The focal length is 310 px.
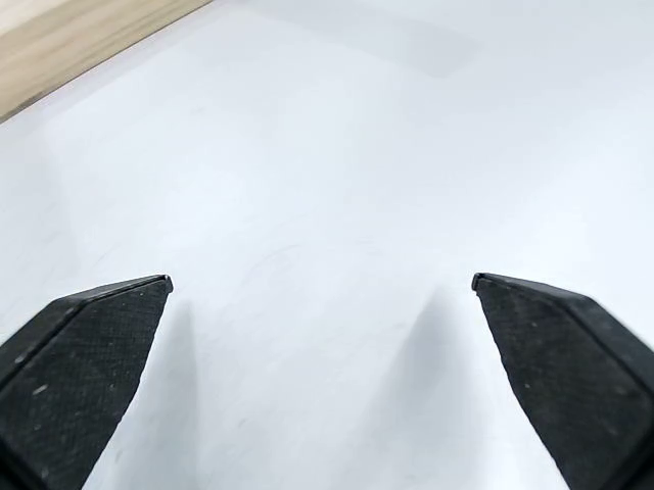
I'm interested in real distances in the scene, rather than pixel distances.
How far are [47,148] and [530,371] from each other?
0.728 feet

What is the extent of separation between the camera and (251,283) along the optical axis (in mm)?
118

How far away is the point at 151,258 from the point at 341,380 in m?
0.087

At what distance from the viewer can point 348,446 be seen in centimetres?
9.3

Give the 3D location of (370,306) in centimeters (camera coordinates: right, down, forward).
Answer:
(1.7, 1.6, 11.3)

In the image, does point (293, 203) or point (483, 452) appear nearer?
point (483, 452)

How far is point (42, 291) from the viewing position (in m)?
0.117

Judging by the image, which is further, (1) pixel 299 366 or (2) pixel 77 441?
(1) pixel 299 366

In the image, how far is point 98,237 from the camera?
0.421ft

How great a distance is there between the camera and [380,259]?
0.122 m

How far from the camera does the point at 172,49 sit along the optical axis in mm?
195

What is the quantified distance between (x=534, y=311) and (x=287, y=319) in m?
0.074

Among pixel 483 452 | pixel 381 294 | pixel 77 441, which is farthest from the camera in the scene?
pixel 381 294

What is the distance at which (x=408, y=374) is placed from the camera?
0.336 ft

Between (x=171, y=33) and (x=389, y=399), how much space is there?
253 millimetres

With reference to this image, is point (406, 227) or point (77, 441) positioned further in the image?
point (406, 227)

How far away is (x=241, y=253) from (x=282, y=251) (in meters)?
0.016

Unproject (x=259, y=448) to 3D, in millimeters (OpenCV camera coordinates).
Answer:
(-20, 55, 93)

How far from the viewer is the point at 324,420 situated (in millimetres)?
96

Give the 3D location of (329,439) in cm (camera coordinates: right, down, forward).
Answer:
(0.1, 5.3, 9.4)

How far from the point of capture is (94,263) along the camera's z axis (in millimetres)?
123

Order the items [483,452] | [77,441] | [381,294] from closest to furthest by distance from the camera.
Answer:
1. [77,441]
2. [483,452]
3. [381,294]
